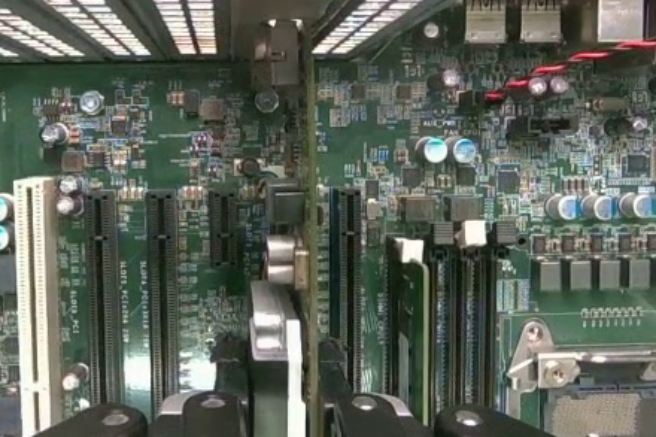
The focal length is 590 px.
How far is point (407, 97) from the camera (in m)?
0.200
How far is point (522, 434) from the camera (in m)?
0.091
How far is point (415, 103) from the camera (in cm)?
20.1
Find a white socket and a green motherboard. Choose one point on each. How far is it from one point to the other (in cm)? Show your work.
White socket: at (36, 300), depth ≈ 18.8 cm
Green motherboard: at (170, 134), depth ≈ 19.9 cm
Gap in the image plane ≈ 6.8 cm
Depth gap = 19.9 − 18.8 = 1.1 cm
Straight-line distance = √(gap in the image plane² + depth gap²) = √(6.8² + 1.1²) = 6.9 cm
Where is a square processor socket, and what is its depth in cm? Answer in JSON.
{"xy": [619, 381], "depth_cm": 20.5}
